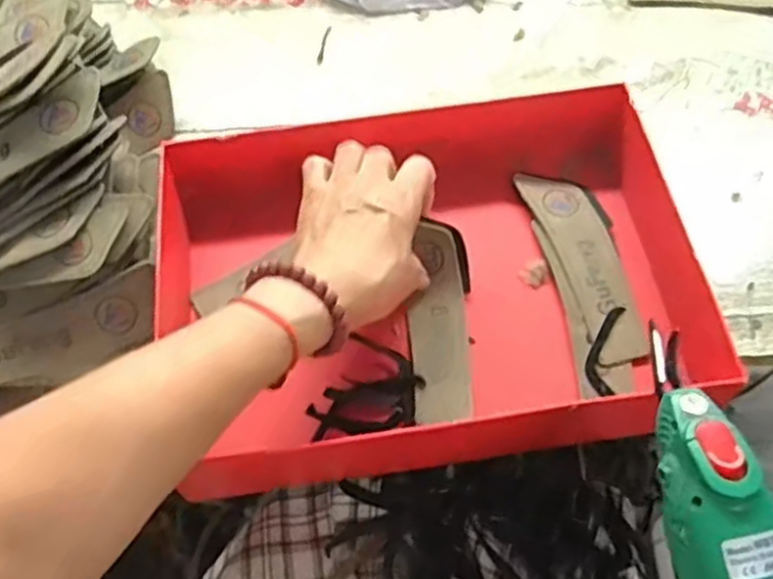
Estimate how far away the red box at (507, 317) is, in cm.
49.1
